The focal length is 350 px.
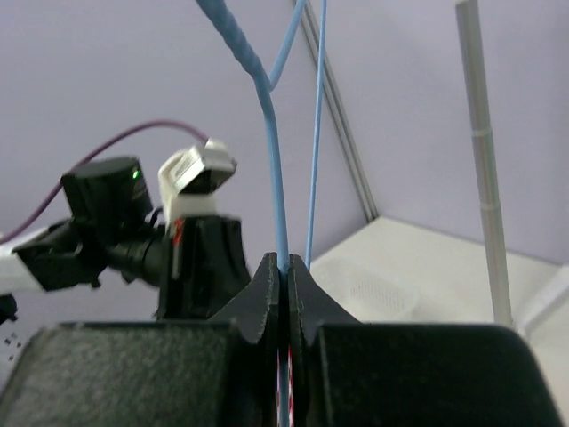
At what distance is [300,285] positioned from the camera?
0.354 ft

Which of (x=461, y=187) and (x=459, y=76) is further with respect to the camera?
(x=461, y=187)

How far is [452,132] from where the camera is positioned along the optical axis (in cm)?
68.2

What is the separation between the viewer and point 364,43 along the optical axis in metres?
0.751

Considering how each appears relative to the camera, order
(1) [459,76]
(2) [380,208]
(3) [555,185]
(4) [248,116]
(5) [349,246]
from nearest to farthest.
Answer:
(3) [555,185]
(1) [459,76]
(4) [248,116]
(5) [349,246]
(2) [380,208]

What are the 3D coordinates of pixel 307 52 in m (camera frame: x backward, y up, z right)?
(-0.883, 0.419, 0.049)

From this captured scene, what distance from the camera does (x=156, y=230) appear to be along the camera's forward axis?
0.326m

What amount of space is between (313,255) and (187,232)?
77.3cm

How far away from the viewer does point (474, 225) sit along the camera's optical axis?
2.488 feet

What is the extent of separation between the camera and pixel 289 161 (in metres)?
0.927

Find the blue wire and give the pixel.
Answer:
(274, 160)

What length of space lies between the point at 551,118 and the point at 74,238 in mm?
657

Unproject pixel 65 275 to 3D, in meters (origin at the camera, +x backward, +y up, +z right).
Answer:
(-0.345, -0.058, -0.223)

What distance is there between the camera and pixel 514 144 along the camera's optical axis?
1.931ft

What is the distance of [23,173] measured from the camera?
0.666 meters

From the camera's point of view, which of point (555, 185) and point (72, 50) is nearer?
point (555, 185)

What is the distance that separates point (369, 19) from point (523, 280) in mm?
592

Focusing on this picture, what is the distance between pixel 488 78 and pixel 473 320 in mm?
409
